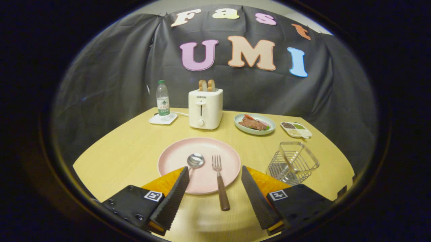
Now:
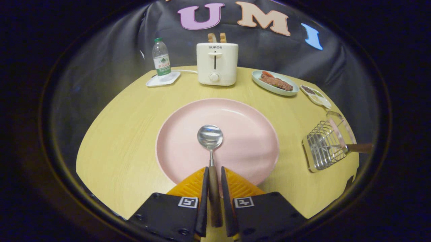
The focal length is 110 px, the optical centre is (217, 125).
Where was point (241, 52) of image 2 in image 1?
[230, 94]
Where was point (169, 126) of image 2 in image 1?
[162, 154]
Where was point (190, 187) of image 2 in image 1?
[163, 184]
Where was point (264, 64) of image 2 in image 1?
[250, 104]
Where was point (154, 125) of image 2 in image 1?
[151, 153]
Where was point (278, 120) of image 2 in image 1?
[247, 155]
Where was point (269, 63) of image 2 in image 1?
[254, 103]
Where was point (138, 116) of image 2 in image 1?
[141, 145]
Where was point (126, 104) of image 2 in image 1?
[132, 133]
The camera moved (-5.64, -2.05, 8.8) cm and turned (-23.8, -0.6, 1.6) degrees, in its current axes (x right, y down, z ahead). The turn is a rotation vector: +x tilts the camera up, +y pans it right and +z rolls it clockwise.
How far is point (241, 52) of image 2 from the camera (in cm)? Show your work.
Same point in image 1: (230, 94)
Lens distortion: too large to triangulate
Estimated depth ≈ 52.8 cm
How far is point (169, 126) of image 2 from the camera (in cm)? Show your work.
Same point in image 1: (162, 154)
Lens distortion: too large to triangulate
Estimated depth ≈ 19.9 cm
